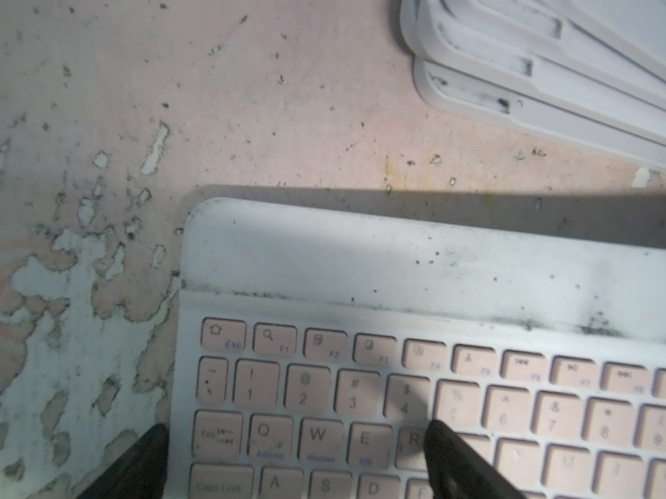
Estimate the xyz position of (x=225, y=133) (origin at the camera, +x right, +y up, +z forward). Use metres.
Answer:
(-0.035, 0.035, 0.088)

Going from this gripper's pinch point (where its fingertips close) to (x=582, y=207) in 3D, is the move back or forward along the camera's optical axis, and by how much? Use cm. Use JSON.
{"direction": "forward", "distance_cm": 3.8}

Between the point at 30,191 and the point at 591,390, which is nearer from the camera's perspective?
the point at 30,191

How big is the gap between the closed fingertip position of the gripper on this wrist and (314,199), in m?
0.07

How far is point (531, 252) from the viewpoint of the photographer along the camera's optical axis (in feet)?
0.33

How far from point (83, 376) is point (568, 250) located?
0.16m

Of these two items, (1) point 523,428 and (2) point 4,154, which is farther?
(1) point 523,428

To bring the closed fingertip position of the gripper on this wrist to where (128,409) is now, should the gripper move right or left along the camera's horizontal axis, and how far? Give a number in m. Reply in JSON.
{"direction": "left", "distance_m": 0.056}

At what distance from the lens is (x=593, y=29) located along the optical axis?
9.3 cm

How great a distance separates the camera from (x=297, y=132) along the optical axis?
0.10 m

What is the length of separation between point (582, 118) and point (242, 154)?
119 mm

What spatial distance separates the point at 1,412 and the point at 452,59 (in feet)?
0.56

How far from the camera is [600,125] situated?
0.12m

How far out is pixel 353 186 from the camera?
10.2 cm

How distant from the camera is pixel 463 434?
95 millimetres

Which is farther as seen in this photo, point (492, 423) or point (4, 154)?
point (492, 423)

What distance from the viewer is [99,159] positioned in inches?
3.09

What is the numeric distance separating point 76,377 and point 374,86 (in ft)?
0.44

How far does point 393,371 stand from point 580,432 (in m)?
0.07

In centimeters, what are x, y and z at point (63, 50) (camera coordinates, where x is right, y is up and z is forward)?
(-7.8, 5.4, 7.4)

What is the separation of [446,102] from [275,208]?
7.0cm

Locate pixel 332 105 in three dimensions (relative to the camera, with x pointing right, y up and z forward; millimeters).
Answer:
(-1, 45, 97)

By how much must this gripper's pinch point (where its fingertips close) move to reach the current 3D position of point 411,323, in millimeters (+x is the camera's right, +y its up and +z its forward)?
(36, 31, 1)

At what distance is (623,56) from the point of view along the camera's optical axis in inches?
3.86

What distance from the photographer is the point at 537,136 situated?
0.12m
